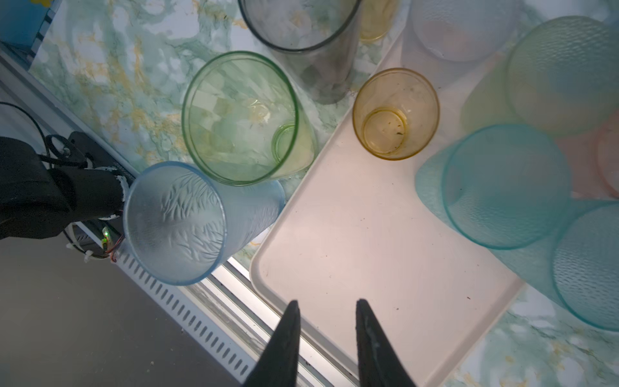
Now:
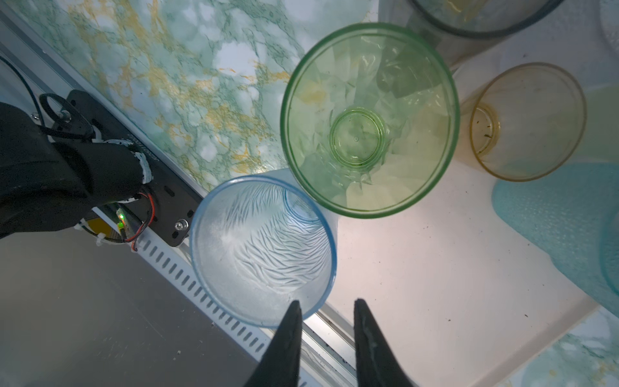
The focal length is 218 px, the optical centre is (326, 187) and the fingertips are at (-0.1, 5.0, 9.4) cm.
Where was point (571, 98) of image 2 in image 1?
[428, 93]
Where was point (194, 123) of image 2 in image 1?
[166, 148]
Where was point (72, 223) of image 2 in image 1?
[54, 232]
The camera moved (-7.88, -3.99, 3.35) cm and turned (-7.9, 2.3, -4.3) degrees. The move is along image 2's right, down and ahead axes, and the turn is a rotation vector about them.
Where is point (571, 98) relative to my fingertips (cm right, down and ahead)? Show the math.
Match in image 1: (428, 93)
Lens distortion: small
Corrected for the turn = (428, 93) rotated by (7.9, -2.3, 4.3) degrees = (432, 65)
Disparity in x = 432 - 571 = -139 px
Pixels from centre = 432 - 326 = 106 px
Depth = (focal length × move right - pixels from centre × move ahead) / disparity = (218 × (-7.88) - 106 × 3.35) / (-139) = (-1717.84 - 355.1) / (-139) = -2072.94 / (-139) = 14.9 cm
Right of the camera ≈ 16.8 cm
Down from the camera ≈ -5.8 cm
Offset = (right, down, depth) - fingertips = (16.8, -5.8, 14.9) - (-0.1, 5.0, 9.4) = (16.9, -10.8, 5.5) cm
Is that point where the fingertips would close? no
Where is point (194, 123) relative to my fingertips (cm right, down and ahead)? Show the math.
Match in image 1: (166, 148)
Lens distortion: small
Corrected for the turn = (166, 148) rotated by (7.9, -2.3, 4.3) degrees = (150, 101)
Disparity in x = 150 - 194 = -44 px
Pixels from centre = 150 - 326 = -176 px
Depth = (focal length × move right - pixels from centre × move ahead) / disparity = (218 × (-7.88) - (-176) × 3.35) / (-44) = (-1717.84 - (-589.6)) / (-44) = -1128.24 / (-44) = 25.6 cm
Right of the camera ≈ -15.6 cm
Down from the camera ≈ -7.1 cm
Offset = (right, down, depth) - fingertips = (-15.6, -7.1, 25.6) - (-0.1, 5.0, 9.4) = (-15.5, -12.1, 16.2) cm
Is that point where the fingertips would close? no
